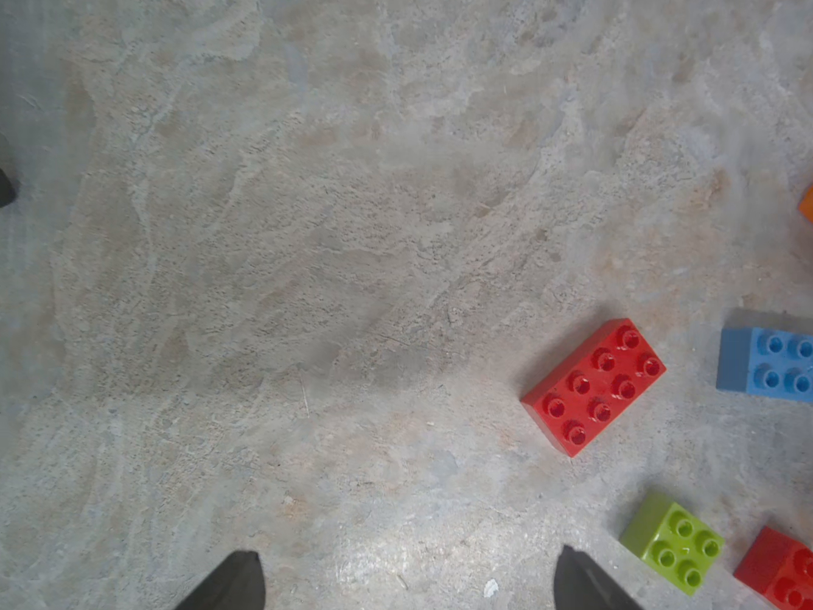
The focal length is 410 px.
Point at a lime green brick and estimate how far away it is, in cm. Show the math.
Position in the image: (668, 537)
Edge pixels: (653, 568), (692, 515)
Span in the image = sqrt((692 - 653)^2 + (568 - 515)^2) = 66 px
Physical span: about 3.0 cm
Distance = focal length * physical span / span in the image = 410 * 3.0 / 66 = 18.6 cm
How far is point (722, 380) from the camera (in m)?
0.216
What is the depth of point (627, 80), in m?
0.217
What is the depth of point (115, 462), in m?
0.199
